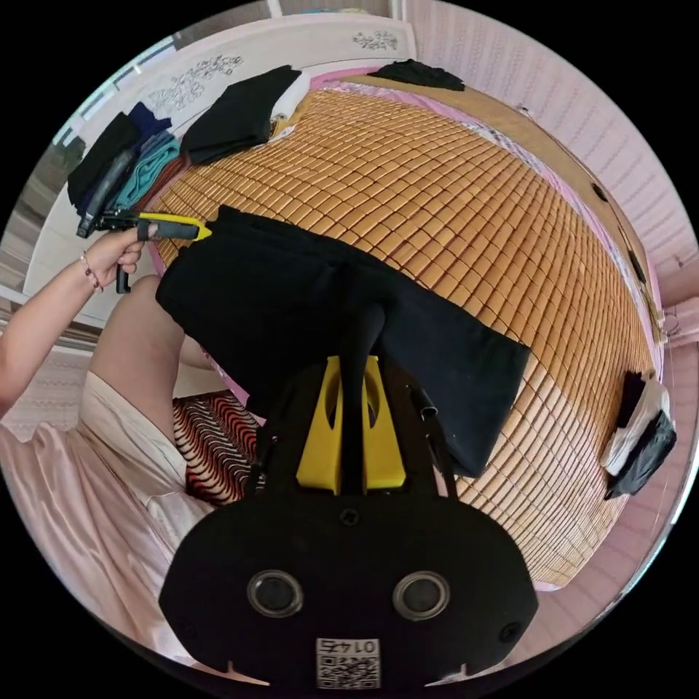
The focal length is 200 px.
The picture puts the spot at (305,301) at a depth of 261 millimeters.
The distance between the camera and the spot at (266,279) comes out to 267 millimeters.
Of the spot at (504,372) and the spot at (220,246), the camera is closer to the spot at (504,372).
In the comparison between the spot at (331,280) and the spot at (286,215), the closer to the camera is the spot at (331,280).
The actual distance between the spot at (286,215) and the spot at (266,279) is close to 147 millimeters.
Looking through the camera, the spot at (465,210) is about 298 millimeters away.
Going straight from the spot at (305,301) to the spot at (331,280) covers 45 millimeters.
